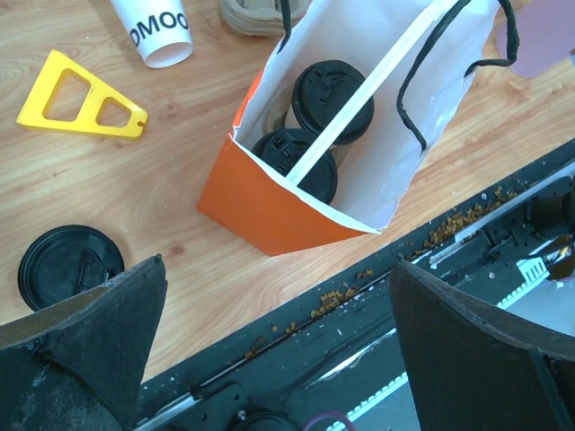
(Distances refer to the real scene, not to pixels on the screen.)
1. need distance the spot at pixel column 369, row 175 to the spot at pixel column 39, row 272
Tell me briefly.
I'd say 32 centimeters.
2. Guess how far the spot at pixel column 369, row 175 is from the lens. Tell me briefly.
Depth: 33 centimeters.
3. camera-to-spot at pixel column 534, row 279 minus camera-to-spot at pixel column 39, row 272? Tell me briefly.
That's about 22 centimeters.
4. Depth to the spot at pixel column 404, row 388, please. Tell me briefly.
Looks like 50 centimeters.
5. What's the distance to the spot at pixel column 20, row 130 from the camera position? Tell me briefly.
It's roughly 42 centimeters from the lens.
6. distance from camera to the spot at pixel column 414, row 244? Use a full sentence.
The camera is 56 centimeters from the spot at pixel column 414, row 244.
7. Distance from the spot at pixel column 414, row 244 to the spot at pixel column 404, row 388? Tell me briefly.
Best guess: 19 centimeters.
